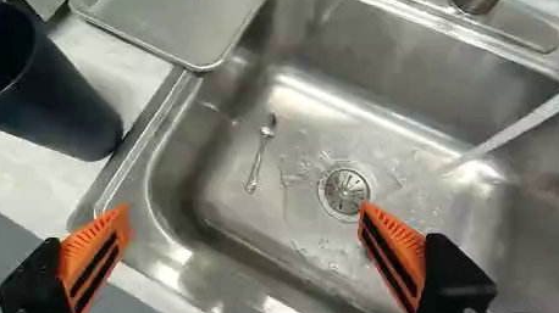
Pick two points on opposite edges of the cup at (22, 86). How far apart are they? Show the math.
Physical size ≈ 8.4 cm
Opposite edges: (5, 132), (45, 30)
Size in pixels = √((45 − 5)² + (132 − 30)²) = 110 px
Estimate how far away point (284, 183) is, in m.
0.548
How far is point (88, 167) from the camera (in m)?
0.346
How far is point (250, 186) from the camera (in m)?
0.545
